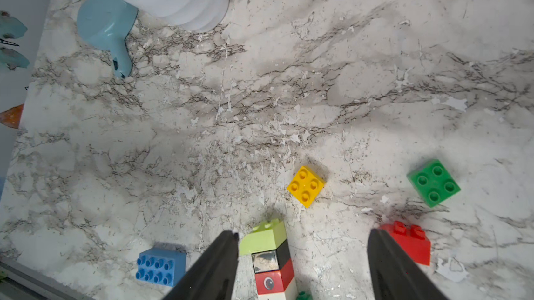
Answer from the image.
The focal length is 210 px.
in the photo, which way should the gripper shift sideways to get in line with the green square brick located at (432, 180)? -> Right
Is the yellow brick located at (305, 187) to the left or right of the green square brick located at (432, 180) in the image? -> Left
